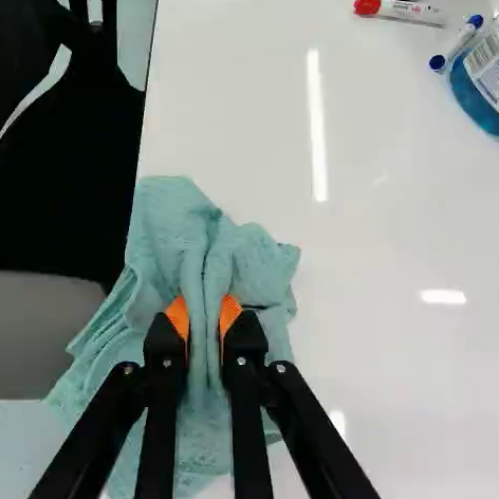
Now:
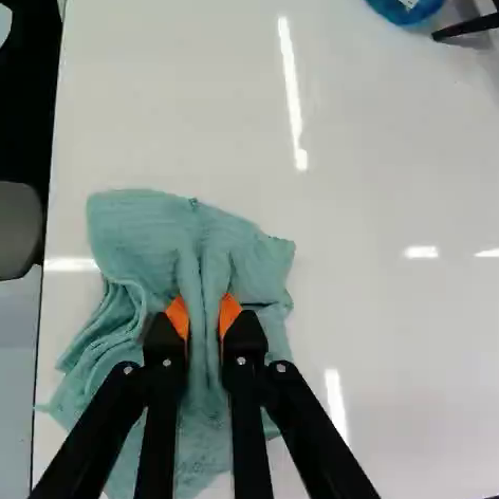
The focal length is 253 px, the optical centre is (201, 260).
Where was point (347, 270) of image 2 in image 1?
[439, 421]
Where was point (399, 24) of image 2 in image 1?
[490, 133]
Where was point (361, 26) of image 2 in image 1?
[453, 133]
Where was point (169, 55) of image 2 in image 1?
[253, 150]
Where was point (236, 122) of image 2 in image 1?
[322, 233]
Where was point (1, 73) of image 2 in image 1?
[53, 112]
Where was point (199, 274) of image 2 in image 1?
moved
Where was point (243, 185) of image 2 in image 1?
[330, 309]
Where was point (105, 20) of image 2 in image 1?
[186, 103]
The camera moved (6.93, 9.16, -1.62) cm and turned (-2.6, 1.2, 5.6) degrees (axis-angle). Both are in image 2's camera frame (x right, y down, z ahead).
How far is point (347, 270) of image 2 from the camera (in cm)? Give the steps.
Same point in image 1: (439, 421)
Lens distortion: too large to triangulate
Estimated depth ~ 22.0 cm
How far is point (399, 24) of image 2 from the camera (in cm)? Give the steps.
Same point in image 1: (490, 133)
Lens distortion: too large to triangulate
Estimated depth ~ 28.3 cm
